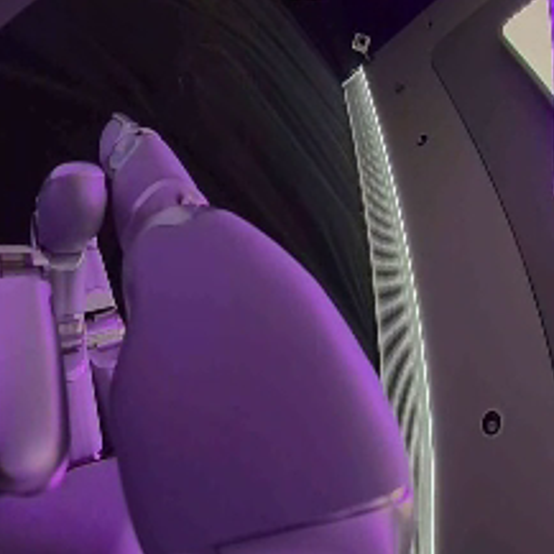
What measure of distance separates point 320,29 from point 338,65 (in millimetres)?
308

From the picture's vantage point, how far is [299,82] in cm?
202.5

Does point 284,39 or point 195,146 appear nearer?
point 195,146

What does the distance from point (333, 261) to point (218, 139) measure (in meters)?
0.68

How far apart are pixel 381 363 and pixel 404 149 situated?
47.11 inches

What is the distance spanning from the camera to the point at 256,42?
171.9cm

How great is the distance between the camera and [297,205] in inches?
55.66

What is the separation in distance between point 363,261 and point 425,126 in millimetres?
932

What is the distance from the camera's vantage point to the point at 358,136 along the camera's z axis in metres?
2.57

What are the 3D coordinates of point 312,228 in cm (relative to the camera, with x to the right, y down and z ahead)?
(15.1, -15.9, 146.4)

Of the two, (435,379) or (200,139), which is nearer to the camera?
(200,139)

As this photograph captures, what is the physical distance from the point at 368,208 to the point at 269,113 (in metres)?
0.93

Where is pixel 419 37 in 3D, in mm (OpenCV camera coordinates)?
(1294, -1526, 2605)

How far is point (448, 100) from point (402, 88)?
0.46m

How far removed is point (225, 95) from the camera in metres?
1.25

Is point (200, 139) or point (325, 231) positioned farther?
point (325, 231)

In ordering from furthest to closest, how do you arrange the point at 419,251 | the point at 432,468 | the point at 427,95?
1. the point at 427,95
2. the point at 419,251
3. the point at 432,468

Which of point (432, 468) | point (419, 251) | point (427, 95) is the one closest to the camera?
point (432, 468)

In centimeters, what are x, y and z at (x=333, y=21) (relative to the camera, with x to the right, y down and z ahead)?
(58.9, -172.3, 273.4)

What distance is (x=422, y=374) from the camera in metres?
1.50

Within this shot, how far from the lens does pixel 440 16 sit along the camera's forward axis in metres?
2.51

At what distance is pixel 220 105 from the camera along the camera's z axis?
119.6cm

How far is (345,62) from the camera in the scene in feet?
9.64
